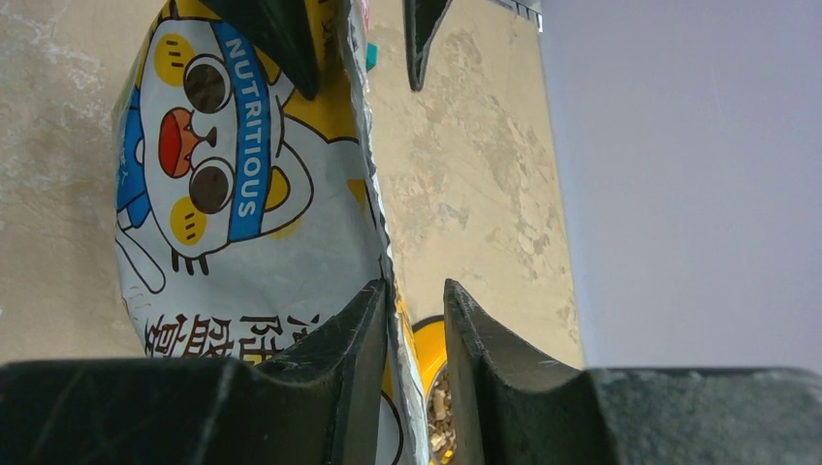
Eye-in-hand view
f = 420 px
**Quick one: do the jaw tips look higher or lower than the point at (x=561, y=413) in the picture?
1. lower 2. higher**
2

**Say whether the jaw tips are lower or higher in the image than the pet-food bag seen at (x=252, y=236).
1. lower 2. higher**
1

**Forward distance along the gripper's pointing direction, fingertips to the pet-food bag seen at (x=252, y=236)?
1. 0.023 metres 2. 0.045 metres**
2

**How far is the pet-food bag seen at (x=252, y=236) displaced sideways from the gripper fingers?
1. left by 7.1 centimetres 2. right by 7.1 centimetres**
1

